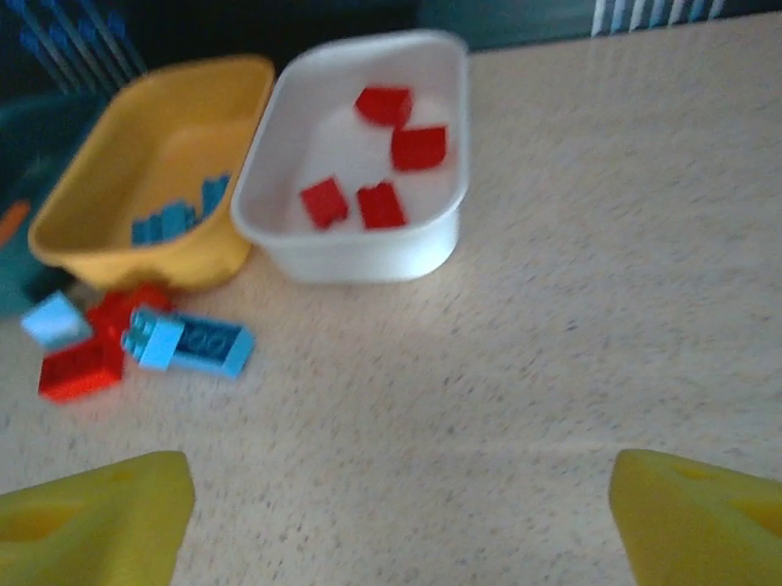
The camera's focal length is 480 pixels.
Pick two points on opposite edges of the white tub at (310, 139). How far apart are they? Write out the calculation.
Physical size: about 16.5 cm
Opposite edges: (247, 156), (468, 156)
Size in pixels = 468 - 247 = 221 px
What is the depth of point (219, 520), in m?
0.274
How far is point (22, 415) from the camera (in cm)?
34.1
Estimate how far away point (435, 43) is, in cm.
41.5
